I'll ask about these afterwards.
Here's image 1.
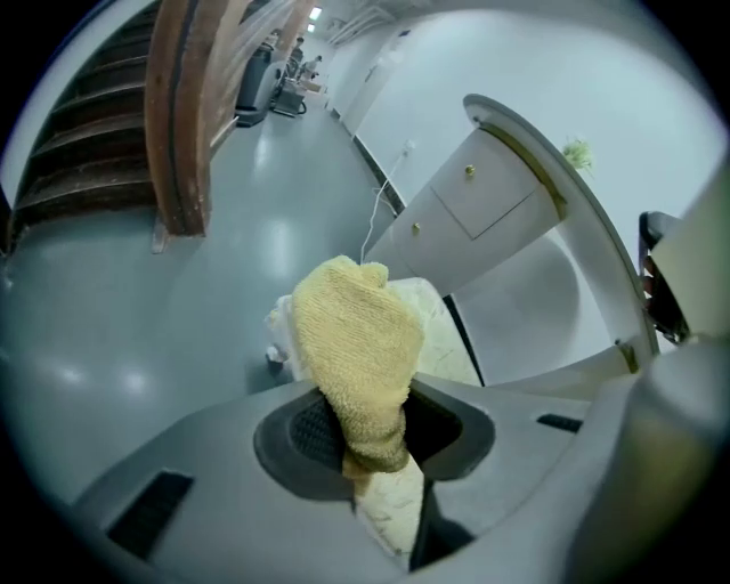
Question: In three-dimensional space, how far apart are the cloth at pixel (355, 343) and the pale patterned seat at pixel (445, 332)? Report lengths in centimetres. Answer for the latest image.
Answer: 19.6

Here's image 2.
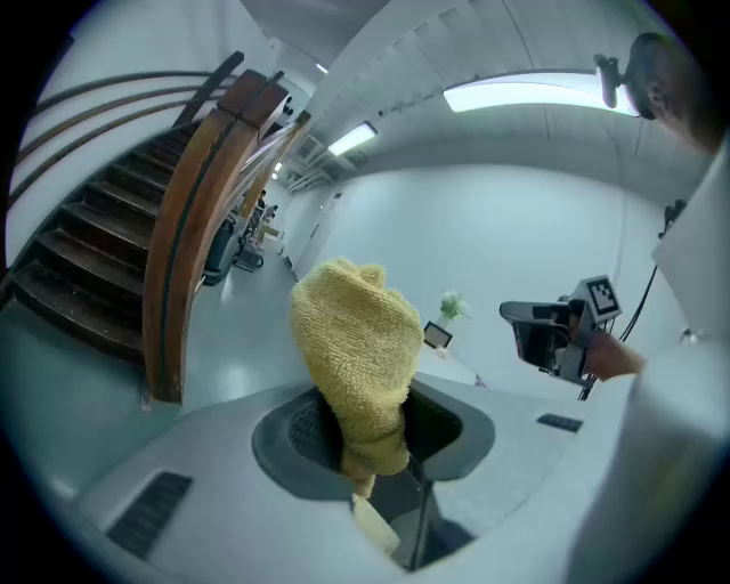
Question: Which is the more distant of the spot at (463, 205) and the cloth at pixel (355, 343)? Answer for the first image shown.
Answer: spot at (463, 205)

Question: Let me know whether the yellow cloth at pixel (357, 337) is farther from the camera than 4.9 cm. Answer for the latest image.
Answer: yep

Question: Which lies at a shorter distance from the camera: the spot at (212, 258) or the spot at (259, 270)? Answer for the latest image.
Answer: spot at (212, 258)

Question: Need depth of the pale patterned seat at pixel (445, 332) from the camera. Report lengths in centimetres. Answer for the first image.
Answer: 23.5

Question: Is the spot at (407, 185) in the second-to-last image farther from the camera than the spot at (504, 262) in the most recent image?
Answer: yep

